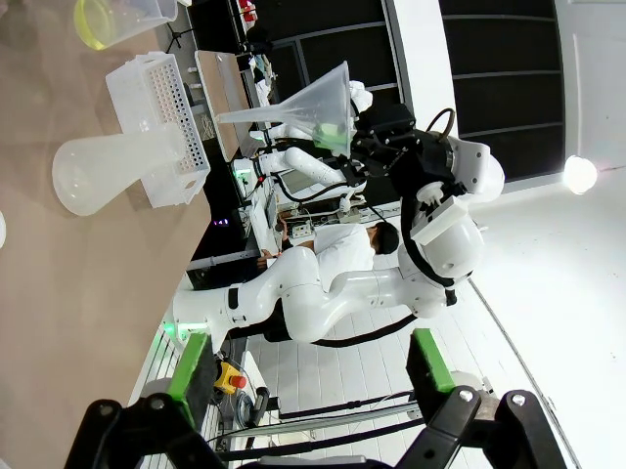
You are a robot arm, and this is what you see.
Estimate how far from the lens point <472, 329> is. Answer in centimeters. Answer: 307.3 cm.
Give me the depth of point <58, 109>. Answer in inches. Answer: 14.3 in.
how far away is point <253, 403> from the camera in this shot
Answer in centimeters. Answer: 110.7 cm.
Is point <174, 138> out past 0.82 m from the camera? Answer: Nope.
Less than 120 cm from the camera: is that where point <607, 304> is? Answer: Nope.
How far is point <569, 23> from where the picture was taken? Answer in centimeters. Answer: 364.3 cm.
